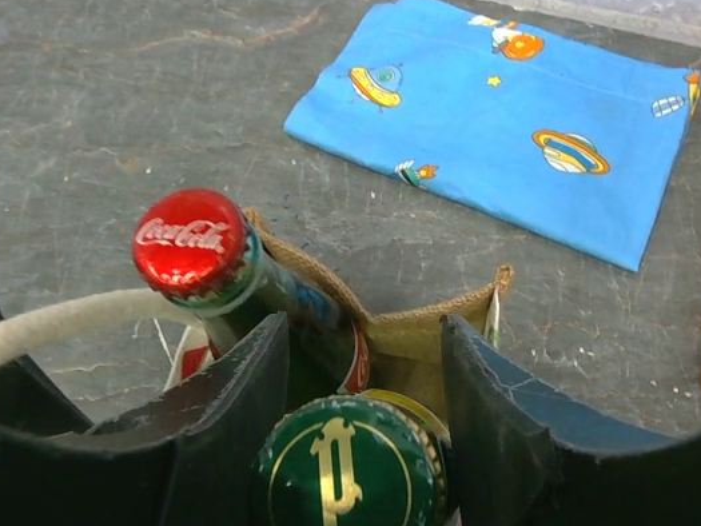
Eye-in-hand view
> does the camera sit more than 7.8 inches from the surface at (243,513)
nope
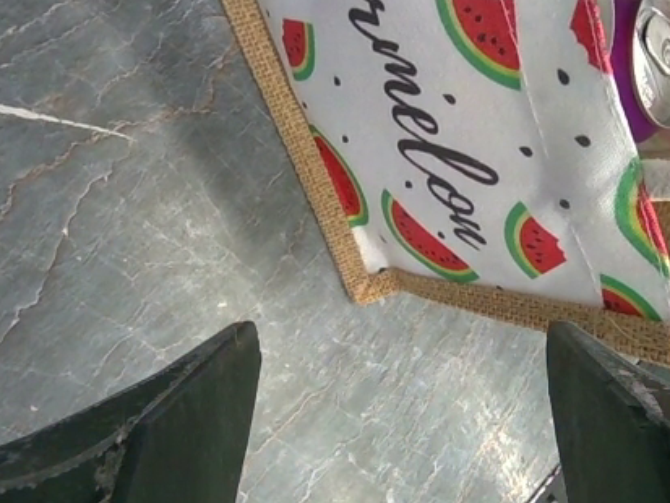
> does the camera sit more than 10 inches from the surface at (570,8)
nope
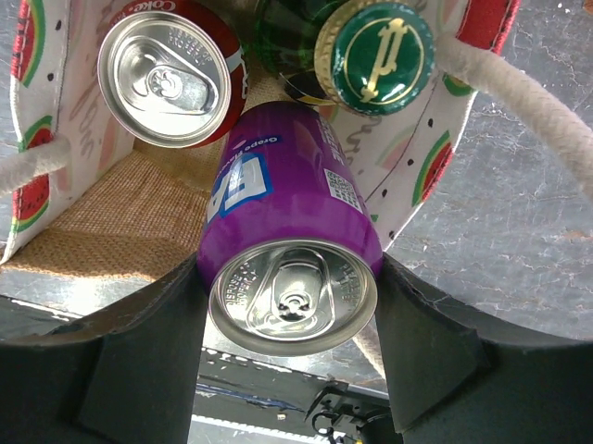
> does the camera sit more than 10 inches from the surface at (579,274)
yep
